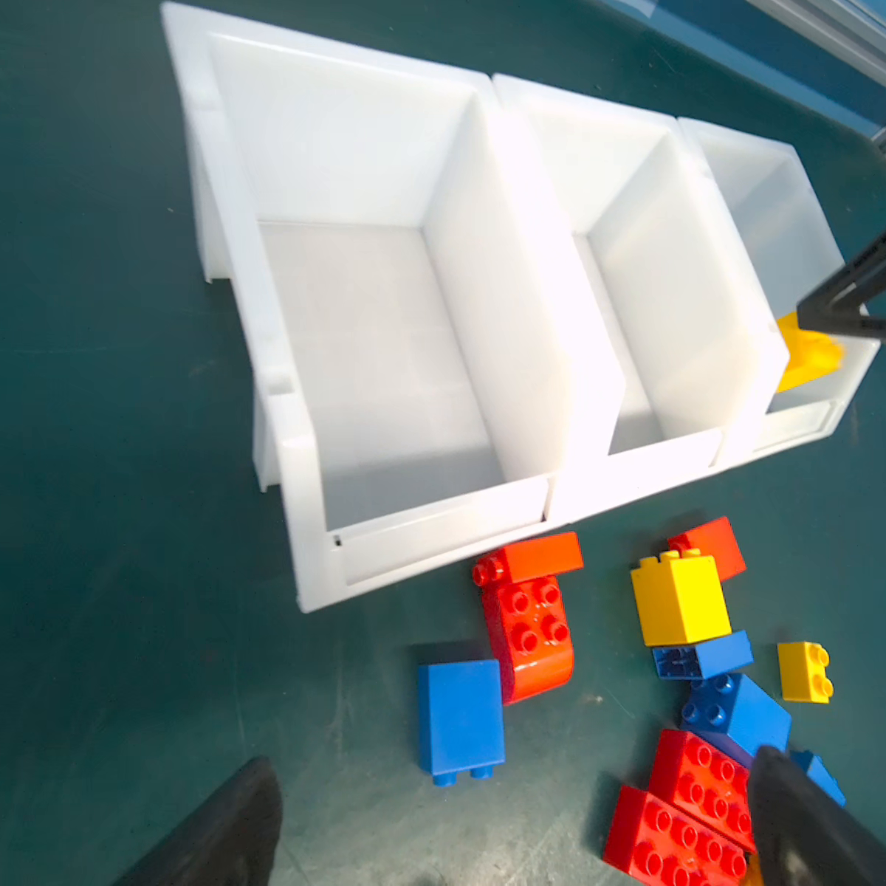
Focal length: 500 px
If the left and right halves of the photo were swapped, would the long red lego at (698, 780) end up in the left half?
yes
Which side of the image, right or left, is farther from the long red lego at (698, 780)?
left
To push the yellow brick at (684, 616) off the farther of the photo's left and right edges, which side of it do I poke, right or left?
right
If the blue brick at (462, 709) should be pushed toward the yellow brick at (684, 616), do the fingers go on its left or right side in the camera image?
left
